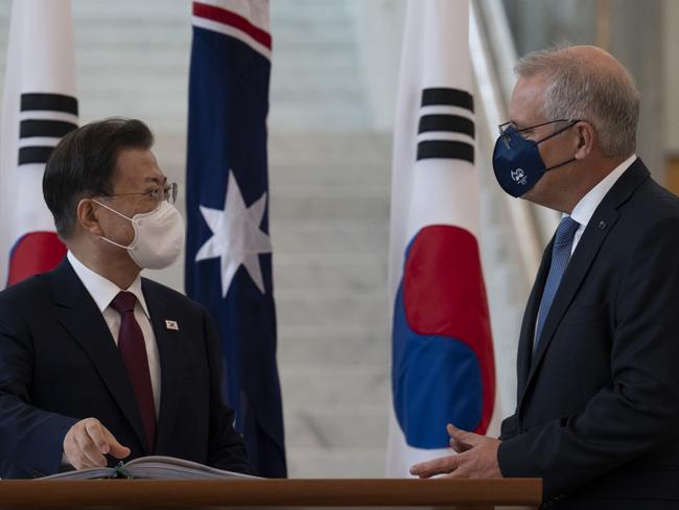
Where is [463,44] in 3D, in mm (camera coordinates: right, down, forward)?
(393, -669, 8622)

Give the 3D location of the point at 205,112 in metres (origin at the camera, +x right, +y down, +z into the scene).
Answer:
(-0.42, -0.45, 8.49)

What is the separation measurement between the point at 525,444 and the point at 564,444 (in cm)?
10

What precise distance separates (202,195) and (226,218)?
0.12 metres

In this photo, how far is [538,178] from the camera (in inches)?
221

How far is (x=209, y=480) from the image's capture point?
3920mm

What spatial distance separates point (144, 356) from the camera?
6010 mm

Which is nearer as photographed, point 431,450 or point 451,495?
point 451,495

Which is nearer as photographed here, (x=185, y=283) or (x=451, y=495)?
(x=451, y=495)

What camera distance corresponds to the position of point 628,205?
5346mm

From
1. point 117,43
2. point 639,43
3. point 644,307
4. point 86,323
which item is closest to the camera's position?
point 644,307

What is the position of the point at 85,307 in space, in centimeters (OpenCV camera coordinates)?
(-56, 12, 597)

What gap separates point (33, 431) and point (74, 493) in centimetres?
153

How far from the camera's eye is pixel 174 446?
5968 mm

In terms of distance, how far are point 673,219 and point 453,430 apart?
24.7 inches

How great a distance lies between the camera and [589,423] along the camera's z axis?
4.97 metres

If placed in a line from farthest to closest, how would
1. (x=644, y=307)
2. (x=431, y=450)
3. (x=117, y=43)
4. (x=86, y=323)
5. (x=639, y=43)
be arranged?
(x=117, y=43) > (x=639, y=43) > (x=431, y=450) > (x=86, y=323) > (x=644, y=307)

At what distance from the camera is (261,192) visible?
853 cm

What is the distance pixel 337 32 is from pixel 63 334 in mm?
12584

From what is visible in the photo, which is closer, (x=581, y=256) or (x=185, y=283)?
(x=581, y=256)

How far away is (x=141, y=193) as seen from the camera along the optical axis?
622cm

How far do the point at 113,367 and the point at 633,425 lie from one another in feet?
4.55

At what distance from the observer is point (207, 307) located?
27.5ft
